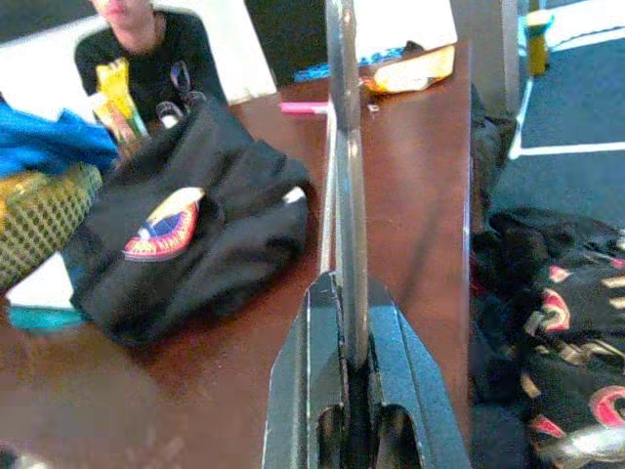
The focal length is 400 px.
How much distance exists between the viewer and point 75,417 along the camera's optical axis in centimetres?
24.4

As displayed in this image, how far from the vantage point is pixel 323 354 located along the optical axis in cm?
7.3

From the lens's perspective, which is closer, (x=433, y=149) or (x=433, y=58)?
(x=433, y=149)

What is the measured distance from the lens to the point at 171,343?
26.3 centimetres

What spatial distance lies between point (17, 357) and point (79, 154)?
22.4 cm

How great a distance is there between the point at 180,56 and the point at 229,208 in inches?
38.82

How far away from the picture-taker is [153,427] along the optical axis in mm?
217

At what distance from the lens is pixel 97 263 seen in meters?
0.272

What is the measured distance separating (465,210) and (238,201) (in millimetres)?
165

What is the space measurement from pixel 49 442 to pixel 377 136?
0.381 meters

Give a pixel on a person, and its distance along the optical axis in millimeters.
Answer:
(146, 40), 1037 millimeters

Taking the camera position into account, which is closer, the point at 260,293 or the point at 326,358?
the point at 326,358

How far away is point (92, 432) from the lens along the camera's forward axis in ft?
0.755

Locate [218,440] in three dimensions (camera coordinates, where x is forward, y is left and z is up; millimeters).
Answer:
(198, 48, -106)

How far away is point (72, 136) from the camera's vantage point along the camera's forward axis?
41.6 centimetres

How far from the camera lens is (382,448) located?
66 millimetres

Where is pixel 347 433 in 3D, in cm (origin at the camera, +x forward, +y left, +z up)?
(6.7, -0.6, -3.4)

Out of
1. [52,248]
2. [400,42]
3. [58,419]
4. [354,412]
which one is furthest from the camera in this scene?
[400,42]

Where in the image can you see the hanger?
(344, 186)
